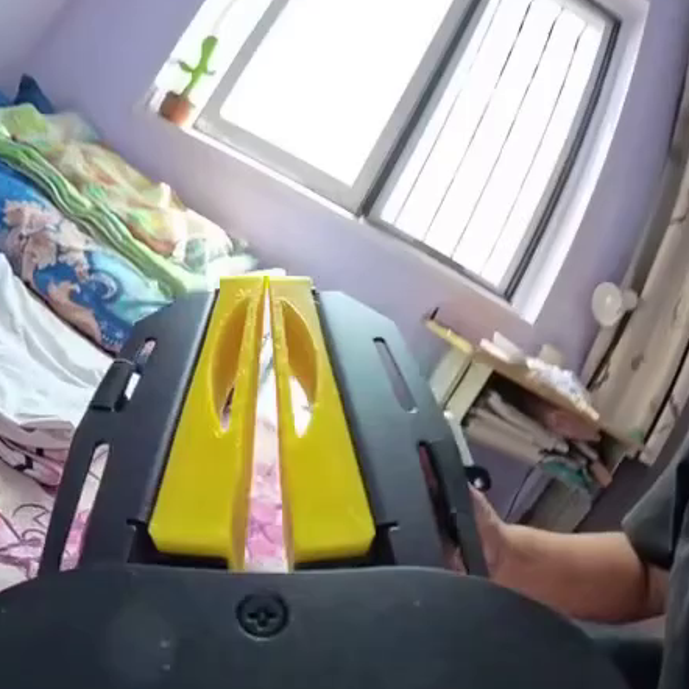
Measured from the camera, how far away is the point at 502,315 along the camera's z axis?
2240mm

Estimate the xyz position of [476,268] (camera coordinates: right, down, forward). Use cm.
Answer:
(74.5, -40.4, 239.1)

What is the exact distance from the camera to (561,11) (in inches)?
86.50

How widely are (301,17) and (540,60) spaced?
1.507 m

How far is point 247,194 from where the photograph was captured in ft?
6.427

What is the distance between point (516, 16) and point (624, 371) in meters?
2.199

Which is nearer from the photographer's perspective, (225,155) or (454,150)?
(225,155)

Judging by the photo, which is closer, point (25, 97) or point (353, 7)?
point (25, 97)

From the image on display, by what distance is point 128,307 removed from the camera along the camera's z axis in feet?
3.319

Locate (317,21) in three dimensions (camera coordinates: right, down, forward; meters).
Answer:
(-0.091, -1.705, 1.921)

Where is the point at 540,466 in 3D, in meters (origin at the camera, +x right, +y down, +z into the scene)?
(0.825, 0.523, 1.748)

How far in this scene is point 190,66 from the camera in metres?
1.899

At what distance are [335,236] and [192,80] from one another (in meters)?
1.134

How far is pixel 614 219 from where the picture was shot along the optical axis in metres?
2.235

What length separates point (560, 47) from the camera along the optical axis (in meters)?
2.243

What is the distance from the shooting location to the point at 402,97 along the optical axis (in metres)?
2.065

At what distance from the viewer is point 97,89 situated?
174.3cm

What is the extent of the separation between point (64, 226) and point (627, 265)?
108.78 inches

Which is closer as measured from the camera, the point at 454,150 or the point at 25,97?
the point at 25,97

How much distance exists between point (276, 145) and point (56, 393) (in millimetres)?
1784

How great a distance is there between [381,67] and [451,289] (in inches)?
48.01
